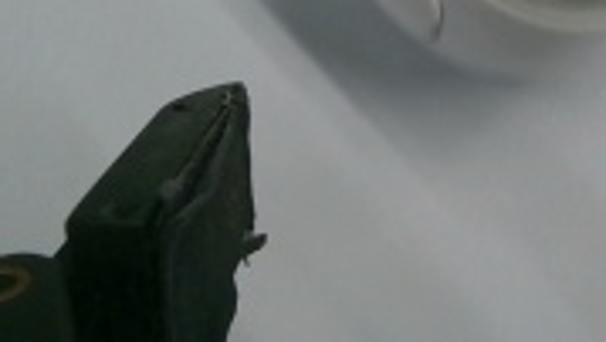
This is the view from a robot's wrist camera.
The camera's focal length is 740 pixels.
Please report the distance between the lens and point column 313, row 106. Tell me briefly. Answer: Looks like 208 millimeters.
What distance is point column 8, row 52 from the camera at? Answer in a sentence. Answer: I'd estimate 220 millimeters.
Please verify whether the lens is less than 100 millimeters from point column 374, row 130. (yes/no) Answer: No.
